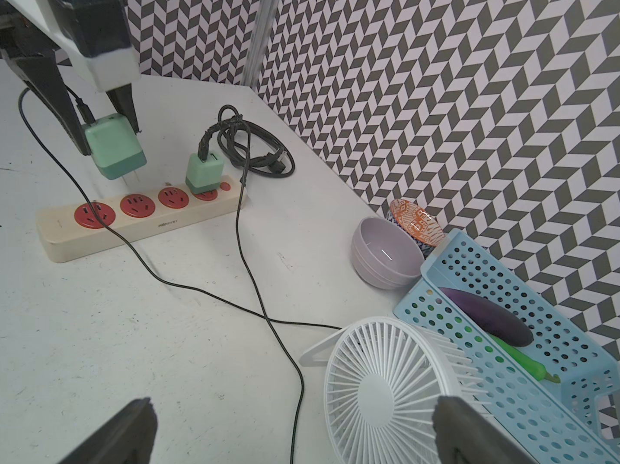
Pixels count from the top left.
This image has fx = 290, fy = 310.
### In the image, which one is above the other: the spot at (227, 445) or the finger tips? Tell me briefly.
In the image, the finger tips are above the spot at (227, 445).

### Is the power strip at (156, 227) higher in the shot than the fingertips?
Yes.

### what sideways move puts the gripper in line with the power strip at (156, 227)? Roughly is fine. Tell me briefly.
0.15 m left.

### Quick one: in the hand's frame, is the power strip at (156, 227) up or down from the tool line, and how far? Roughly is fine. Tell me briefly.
The gripper should go 0.06 m down.

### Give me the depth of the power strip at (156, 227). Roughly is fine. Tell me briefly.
Depth: 0.36 m.

